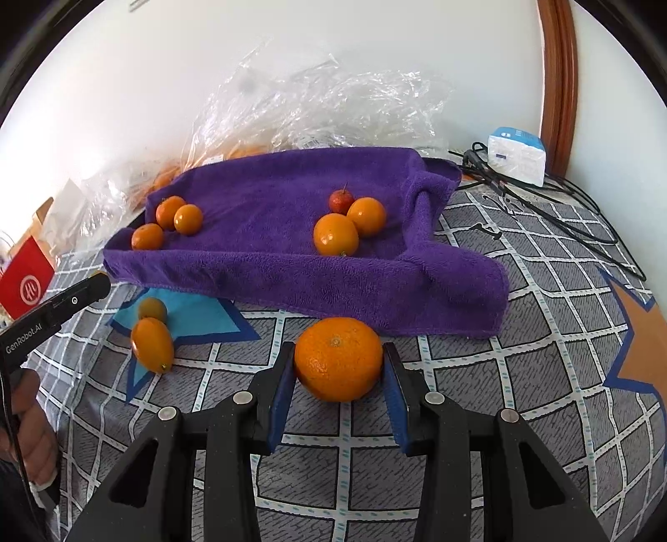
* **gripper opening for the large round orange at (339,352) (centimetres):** 3.7
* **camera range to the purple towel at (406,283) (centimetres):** 12.8
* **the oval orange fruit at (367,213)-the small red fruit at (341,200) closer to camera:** oval orange fruit
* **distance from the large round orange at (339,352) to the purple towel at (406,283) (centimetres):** 5.2
